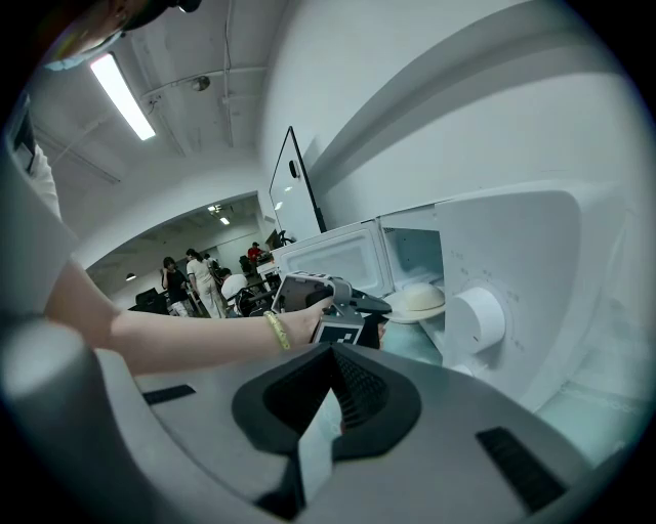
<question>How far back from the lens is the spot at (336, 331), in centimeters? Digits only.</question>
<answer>15.3</answer>
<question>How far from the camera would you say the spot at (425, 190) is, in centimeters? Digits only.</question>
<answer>57.2</answer>
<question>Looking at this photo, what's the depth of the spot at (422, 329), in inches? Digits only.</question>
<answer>12.1</answer>
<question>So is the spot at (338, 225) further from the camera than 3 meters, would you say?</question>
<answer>no</answer>
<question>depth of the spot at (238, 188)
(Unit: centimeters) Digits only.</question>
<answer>238.4</answer>
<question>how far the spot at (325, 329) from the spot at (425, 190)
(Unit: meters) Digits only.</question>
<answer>0.710</answer>
